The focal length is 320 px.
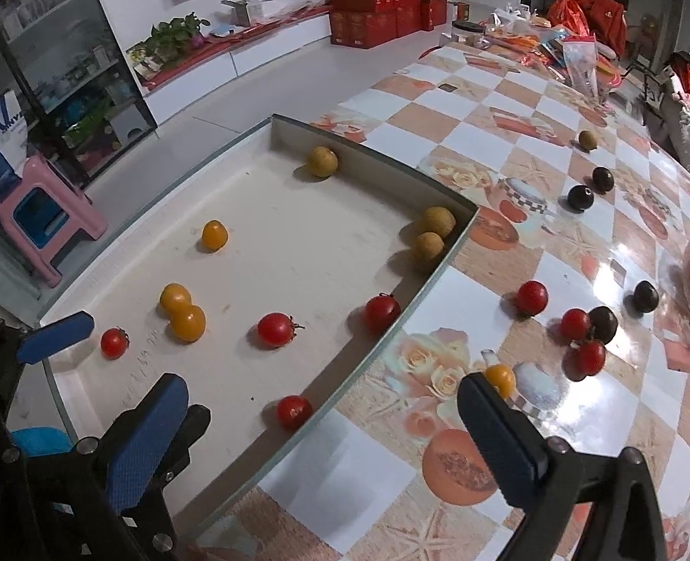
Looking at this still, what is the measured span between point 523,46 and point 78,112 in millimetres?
1754

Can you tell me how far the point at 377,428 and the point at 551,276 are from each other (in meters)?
0.17

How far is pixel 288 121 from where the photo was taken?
26.3 centimetres

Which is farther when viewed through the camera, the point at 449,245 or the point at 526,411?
the point at 449,245

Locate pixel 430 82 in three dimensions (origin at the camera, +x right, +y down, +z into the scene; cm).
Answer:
(11.9, -26.6, 36.2)

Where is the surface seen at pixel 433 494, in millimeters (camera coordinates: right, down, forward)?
(51, 116, 142)

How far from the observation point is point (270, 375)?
175 mm

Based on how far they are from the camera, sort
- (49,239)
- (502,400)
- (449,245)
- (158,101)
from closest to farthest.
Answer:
(502,400)
(449,245)
(49,239)
(158,101)

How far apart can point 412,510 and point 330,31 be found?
247.6cm

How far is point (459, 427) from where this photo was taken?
161 mm

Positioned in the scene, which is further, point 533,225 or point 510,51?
point 510,51

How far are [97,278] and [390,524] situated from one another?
0.27 metres

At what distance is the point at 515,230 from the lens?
0.749 feet

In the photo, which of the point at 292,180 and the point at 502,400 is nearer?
the point at 502,400

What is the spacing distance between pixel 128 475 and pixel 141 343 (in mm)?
153

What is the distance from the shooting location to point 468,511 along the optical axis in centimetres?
13.4

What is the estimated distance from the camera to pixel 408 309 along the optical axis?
6.48 inches

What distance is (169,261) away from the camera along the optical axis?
224mm

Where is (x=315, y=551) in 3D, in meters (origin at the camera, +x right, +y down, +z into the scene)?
(-0.012, 0.143, 0.125)

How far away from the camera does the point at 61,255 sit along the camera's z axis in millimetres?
948

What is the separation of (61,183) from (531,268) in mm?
1371

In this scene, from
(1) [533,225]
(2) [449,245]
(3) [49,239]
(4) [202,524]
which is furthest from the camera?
(3) [49,239]

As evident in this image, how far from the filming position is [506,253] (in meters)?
0.22
